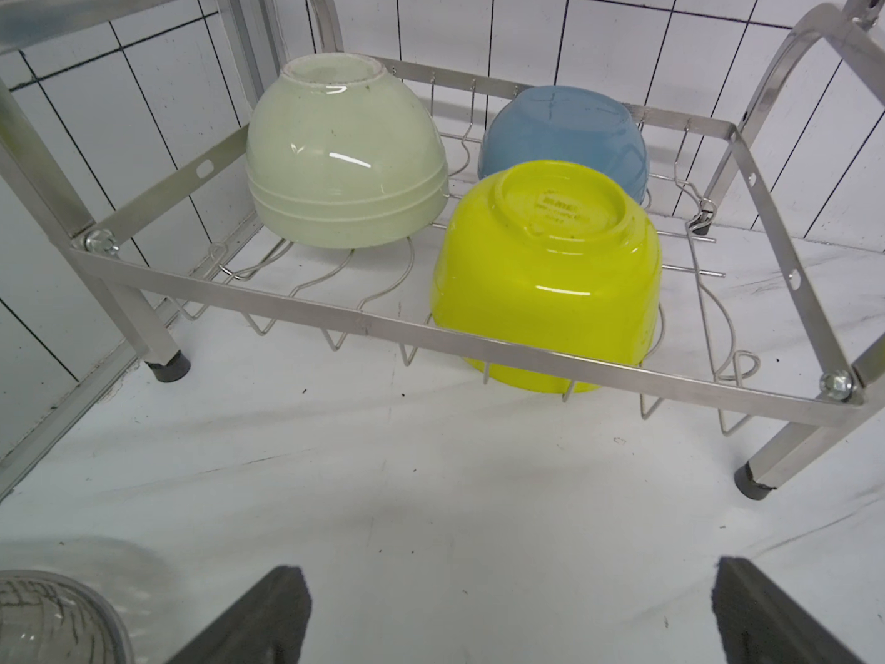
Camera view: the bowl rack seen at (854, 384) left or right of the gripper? right
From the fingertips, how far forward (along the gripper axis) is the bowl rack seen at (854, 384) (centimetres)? roughly 6.9 centimeters
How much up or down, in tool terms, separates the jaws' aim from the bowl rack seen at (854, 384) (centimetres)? 0.4 centimeters up
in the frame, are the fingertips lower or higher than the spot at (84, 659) higher
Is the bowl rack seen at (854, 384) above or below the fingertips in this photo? above
